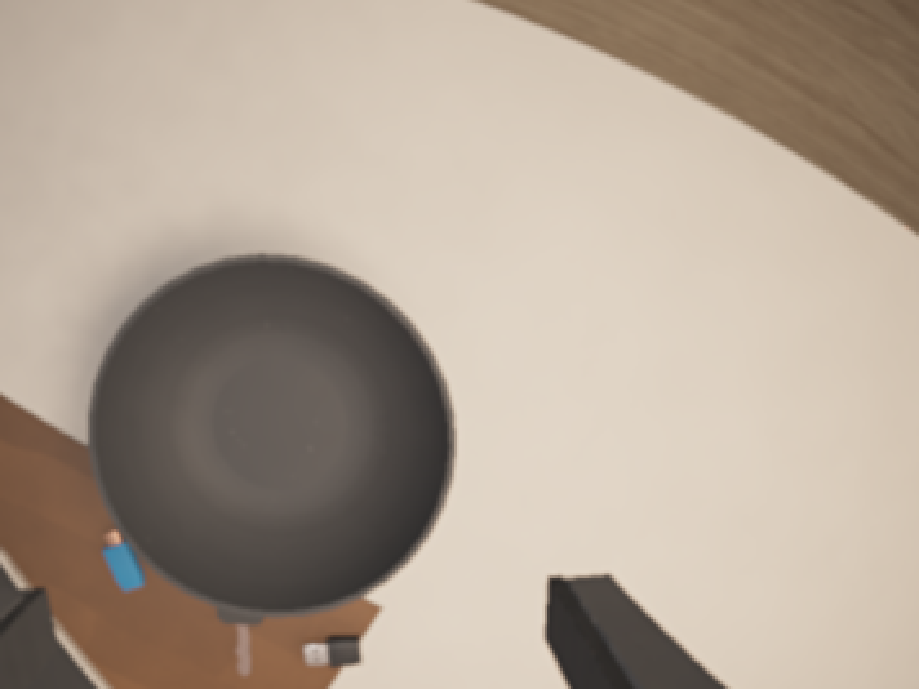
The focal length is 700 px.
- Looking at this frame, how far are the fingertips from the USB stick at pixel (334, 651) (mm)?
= 263
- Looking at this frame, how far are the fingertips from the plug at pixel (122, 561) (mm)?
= 269
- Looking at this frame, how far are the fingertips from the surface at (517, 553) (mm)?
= 264
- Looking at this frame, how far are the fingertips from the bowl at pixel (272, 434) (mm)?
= 232
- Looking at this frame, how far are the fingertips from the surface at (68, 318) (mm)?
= 274
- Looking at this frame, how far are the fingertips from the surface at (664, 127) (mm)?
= 306
